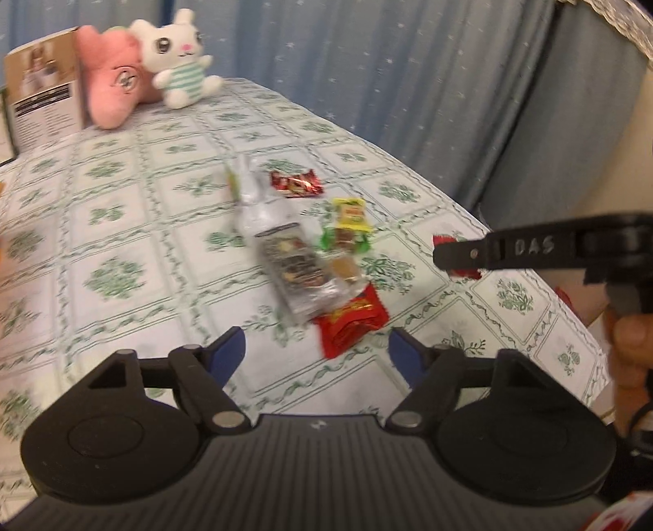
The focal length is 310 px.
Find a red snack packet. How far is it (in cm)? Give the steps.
Pixel: (353, 320)
Edges: (320, 341), (381, 302)
Span in pixels = √((381 - 320)² + (341 - 302)²) = 72 px
Physical span ≈ 4.6 cm
Distance = focal length · physical span / span in pixels = 310 · 4.6 / 72 = 19.8 cm
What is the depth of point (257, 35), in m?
0.60
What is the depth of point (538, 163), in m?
0.80
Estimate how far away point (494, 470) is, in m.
0.04
